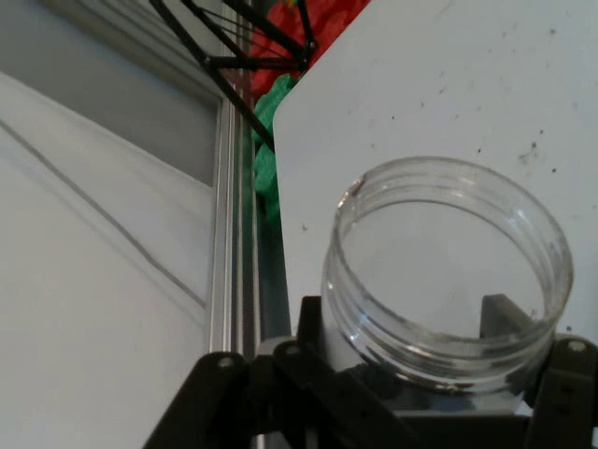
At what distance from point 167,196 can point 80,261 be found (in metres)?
0.214

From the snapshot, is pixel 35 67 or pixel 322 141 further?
pixel 35 67

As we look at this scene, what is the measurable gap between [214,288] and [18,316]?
0.833ft

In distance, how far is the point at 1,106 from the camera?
2.548 feet

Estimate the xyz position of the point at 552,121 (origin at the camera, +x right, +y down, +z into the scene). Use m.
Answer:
(0.193, -0.079, 0.435)

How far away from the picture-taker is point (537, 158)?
1.413 feet

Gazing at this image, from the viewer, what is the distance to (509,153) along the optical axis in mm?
454

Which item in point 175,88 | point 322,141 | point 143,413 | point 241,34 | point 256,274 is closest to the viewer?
point 143,413

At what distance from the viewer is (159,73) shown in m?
1.085

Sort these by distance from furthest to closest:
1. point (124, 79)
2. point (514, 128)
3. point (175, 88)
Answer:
point (175, 88), point (124, 79), point (514, 128)

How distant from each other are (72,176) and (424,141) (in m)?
0.502

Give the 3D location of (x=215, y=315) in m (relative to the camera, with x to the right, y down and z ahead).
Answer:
(-0.113, 0.122, 0.758)

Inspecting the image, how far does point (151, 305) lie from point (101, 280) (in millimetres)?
74

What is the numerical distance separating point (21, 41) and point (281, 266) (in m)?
0.542

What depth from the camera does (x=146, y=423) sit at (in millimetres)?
645

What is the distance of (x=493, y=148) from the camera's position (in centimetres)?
47.1

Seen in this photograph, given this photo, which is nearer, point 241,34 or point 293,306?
point 293,306

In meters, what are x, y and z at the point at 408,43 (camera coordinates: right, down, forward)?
(0.124, -0.206, 0.645)

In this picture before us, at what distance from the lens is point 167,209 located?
88.6 centimetres

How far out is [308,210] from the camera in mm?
661

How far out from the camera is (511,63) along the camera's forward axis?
499 millimetres

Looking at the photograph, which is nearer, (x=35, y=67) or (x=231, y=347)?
(x=231, y=347)

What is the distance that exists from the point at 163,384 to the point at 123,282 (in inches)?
5.74
